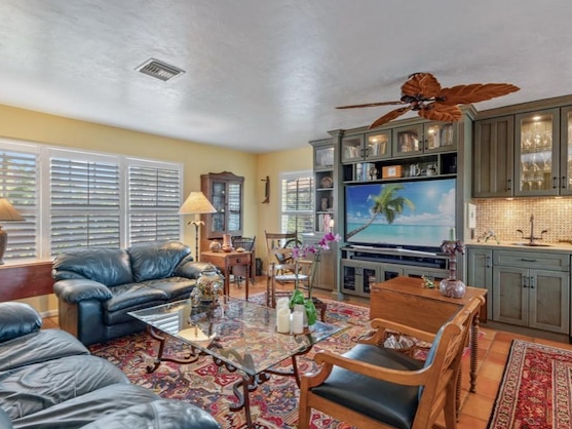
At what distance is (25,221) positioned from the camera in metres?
3.73

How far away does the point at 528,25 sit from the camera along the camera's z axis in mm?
2124

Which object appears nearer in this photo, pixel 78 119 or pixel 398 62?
pixel 398 62

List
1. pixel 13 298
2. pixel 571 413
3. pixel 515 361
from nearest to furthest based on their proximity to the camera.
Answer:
pixel 571 413 → pixel 515 361 → pixel 13 298

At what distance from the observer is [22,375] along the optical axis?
1603 millimetres

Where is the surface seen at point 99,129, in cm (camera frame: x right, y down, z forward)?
(-266, -120, 443)

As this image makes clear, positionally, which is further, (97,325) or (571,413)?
(97,325)

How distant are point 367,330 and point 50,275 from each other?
3835 millimetres

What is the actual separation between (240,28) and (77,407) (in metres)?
2.35

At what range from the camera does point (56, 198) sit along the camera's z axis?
407cm

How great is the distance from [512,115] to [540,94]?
0.40 metres

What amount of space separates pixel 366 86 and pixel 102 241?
4060 millimetres

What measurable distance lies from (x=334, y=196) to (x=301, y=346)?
3191 mm

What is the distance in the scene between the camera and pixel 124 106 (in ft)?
12.1

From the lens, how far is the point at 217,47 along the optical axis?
242 centimetres

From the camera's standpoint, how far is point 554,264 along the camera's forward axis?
335 centimetres

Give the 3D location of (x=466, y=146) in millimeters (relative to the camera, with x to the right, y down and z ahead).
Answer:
(2198, -829, 3856)

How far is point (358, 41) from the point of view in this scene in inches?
91.7

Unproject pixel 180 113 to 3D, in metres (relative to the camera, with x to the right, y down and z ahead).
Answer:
(-1.34, -1.28, 3.96)

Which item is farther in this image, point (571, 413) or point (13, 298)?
point (13, 298)

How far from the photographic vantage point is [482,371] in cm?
270

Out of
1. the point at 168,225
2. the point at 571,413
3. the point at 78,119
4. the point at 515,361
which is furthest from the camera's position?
the point at 168,225

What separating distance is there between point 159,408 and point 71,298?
239 cm
